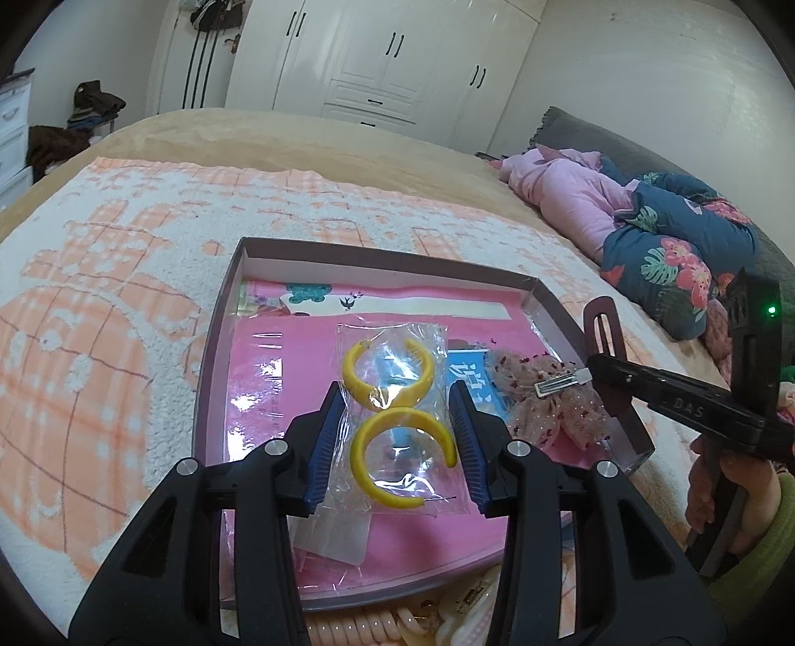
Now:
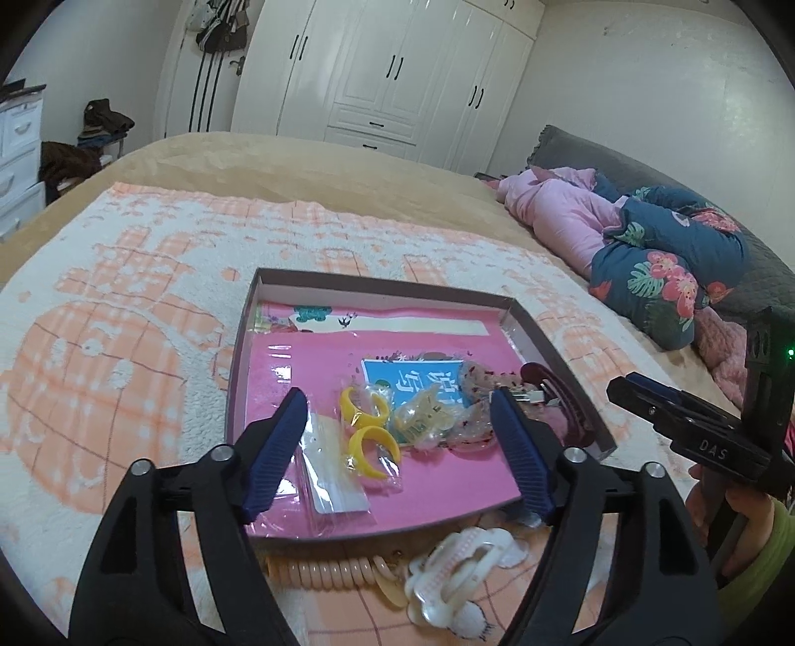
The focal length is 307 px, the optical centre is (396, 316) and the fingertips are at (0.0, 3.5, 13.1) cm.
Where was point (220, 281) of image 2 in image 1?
[200, 255]
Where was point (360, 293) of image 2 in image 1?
[366, 269]
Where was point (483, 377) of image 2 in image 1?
[520, 368]
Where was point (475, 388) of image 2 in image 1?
[515, 383]
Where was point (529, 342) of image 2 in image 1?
[555, 328]
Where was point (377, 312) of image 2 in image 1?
[386, 291]
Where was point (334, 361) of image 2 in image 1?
[334, 352]
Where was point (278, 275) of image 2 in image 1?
[266, 245]
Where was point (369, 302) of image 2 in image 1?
[376, 280]
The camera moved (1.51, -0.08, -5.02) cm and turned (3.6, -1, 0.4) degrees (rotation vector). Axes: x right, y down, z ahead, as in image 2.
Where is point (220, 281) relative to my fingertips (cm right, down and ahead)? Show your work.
In image 1: (200, 255)
Lens distortion: too large to triangulate
Depth by eye ≈ 28.3 cm
Right of the camera ≈ -18.6 cm
Down from the camera ≈ -3.7 cm
Offset = (right, down, depth) - fingertips = (-18.6, -3.7, 28.3) - (0.0, 3.5, 13.1) = (-18.6, -7.2, 15.2) cm
Is that point where the fingertips would close? no
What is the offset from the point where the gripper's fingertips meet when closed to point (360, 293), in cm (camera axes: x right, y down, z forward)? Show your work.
In image 1: (366, 269)
Lens distortion: small
Without the rotation = (366, 269) rotated by (-3.6, 1, -0.4) degrees = (371, 289)
Disparity in x = 371 - 360 = 11 px
Pixels from centre = 371 - 396 = -25 px
Depth = (focal length * move right - pixels from centre * move ahead) / disparity = (307 * 1.51 - (-25) * (-5.02)) / 11 = (463.57 - 125.5) / 11 = 338.07 / 11 = 30.7 cm
Right of the camera = (x - centre x) * depth / focal length = (360 - 396) * 30.7 / 307 = -3.6 cm
Down from the camera = (y - centre y) * depth / focal length = (293 - 316) * 30.7 / 307 = -2.3 cm
Offset = (right, down, depth) - fingertips = (-3.6, -2.3, 30.7) - (0.0, 3.5, 13.1) = (-3.6, -5.8, 17.6) cm
Is that point where the fingertips would close? no
